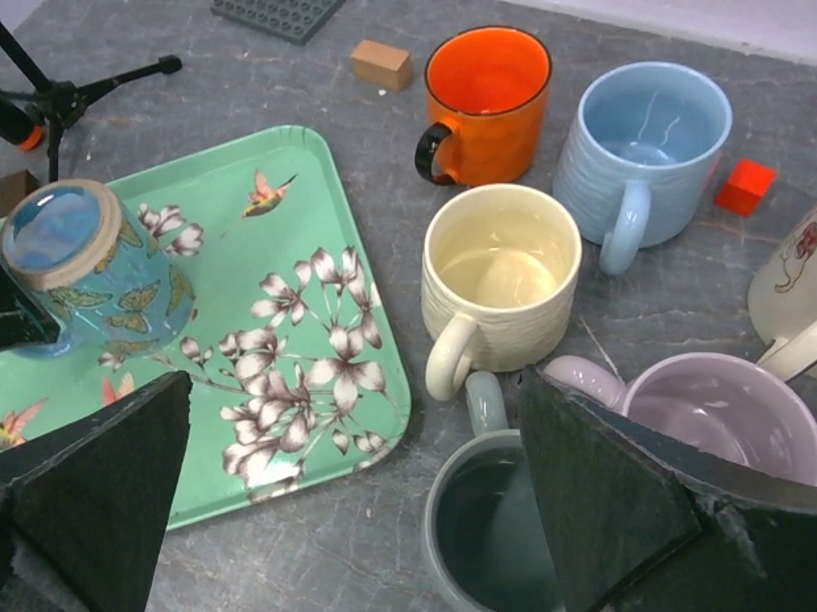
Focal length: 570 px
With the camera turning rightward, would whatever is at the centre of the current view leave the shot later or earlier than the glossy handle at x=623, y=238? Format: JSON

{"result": "earlier"}

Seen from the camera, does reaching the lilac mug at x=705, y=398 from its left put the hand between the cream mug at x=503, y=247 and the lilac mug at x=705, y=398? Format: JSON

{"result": "yes"}

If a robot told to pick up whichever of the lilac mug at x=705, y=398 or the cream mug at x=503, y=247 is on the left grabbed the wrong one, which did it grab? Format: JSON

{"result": "the lilac mug"}

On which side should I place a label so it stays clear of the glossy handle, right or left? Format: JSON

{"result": "left"}

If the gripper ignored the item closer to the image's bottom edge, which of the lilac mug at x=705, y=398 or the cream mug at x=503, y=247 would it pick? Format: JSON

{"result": "the cream mug"}

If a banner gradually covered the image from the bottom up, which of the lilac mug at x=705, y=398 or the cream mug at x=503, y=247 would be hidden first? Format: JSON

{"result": "the lilac mug"}

